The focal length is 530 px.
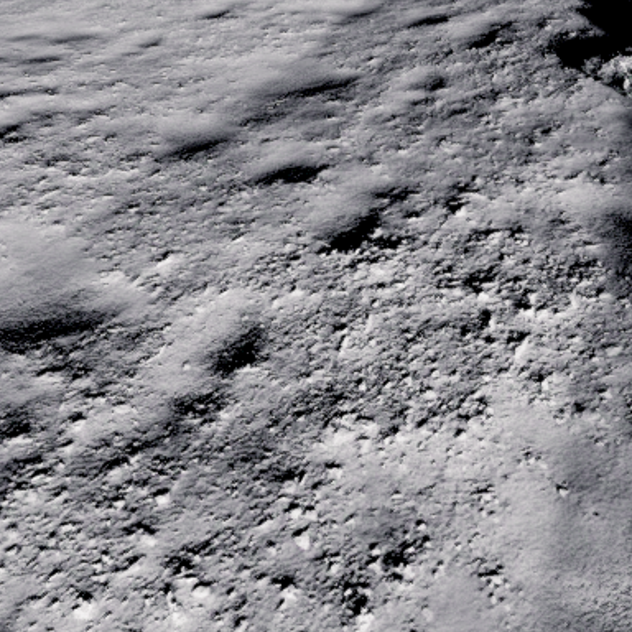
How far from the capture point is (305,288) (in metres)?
3.72

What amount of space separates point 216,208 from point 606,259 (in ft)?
9.99

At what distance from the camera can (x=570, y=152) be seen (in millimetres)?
4640

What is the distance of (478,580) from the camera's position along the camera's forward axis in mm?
2585

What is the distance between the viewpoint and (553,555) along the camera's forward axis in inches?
104

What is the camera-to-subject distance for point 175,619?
246 cm

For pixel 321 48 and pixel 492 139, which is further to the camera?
pixel 321 48

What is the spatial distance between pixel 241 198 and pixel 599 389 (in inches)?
119

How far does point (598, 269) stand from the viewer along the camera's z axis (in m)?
3.75

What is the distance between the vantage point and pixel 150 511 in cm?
278

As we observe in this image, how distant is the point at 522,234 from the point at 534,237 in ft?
0.28

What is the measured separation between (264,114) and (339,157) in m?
1.34

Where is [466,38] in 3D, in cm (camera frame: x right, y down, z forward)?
(196, -362, 650)

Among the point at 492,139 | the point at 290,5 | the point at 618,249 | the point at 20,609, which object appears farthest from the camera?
the point at 290,5

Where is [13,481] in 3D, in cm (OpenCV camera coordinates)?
(-159, 85, 287)

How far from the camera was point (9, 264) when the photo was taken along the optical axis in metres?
4.02

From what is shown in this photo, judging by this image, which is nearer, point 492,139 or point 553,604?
point 553,604

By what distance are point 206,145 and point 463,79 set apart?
3023mm

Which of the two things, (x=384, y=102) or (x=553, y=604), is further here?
(x=384, y=102)

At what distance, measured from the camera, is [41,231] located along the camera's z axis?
429cm

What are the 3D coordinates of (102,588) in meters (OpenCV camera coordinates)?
(-0.97, 1.22, 2.54)

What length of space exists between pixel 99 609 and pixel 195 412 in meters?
1.03

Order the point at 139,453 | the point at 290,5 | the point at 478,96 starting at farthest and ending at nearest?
1. the point at 290,5
2. the point at 478,96
3. the point at 139,453
